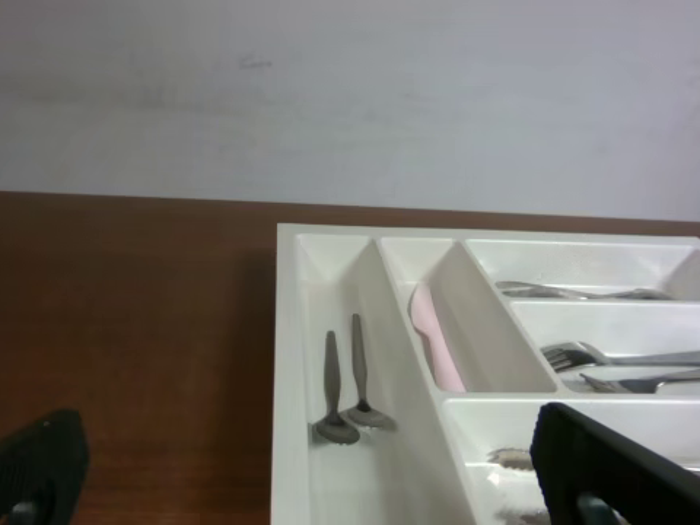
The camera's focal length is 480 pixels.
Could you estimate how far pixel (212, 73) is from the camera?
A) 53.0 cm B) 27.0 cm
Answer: A) 53.0 cm
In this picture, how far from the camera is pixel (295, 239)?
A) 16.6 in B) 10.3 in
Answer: A) 16.6 in
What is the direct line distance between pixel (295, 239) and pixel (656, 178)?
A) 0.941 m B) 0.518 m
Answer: B) 0.518 m
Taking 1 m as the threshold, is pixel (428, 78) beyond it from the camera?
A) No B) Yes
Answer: A) No
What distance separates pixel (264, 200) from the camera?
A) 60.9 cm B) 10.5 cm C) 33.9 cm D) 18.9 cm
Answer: A) 60.9 cm
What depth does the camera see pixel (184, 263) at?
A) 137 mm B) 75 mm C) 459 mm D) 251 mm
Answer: C) 459 mm
